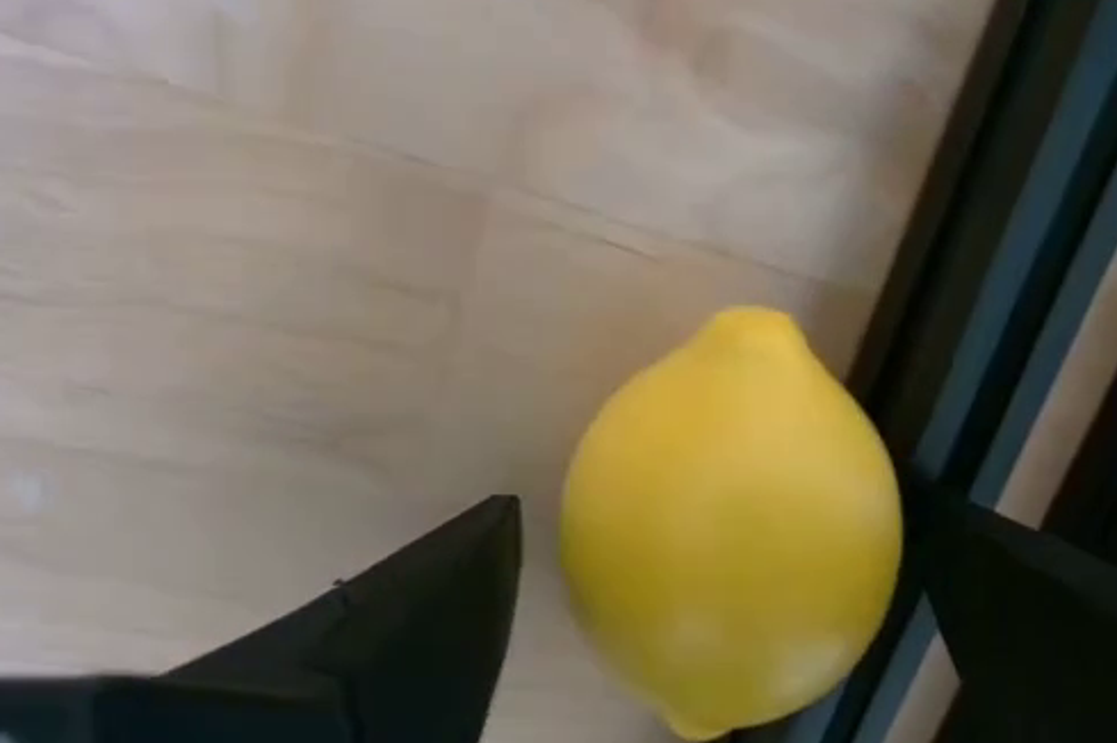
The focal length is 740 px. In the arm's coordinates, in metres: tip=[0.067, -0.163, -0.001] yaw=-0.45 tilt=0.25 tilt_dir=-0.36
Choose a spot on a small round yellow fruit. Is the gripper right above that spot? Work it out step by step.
Small round yellow fruit: pixel (735, 520)
Spot straight below the gripper: (717, 521)
Offset right in the image ~ -0.006 m (measured parallel to the ground, though from here the point appears right of the landing spot)
Offset up in the image ~ 0.013 m
Image right, in the arm's axes = (cos(yaw), sin(yaw)) = (cos(-0.45), sin(-0.45)) = (0.900, -0.435)
Image up, in the arm's axes = (-sin(yaw), cos(yaw)) = (0.435, 0.900)
Move = offset right * image right + offset up * image up = -0.006 * (0.900, -0.435) + 0.013 * (0.435, 0.900) = (0.000, 0.014) m
Goal = tip + move = (0.067, -0.163) + (0.000, 0.014) = (0.067, -0.149) m
Distance to move = sqrt(0.000**2 + 0.014**2) = 0.014 m
Lined up (within 0.02 m)? 0.014 < 0.02, so yes
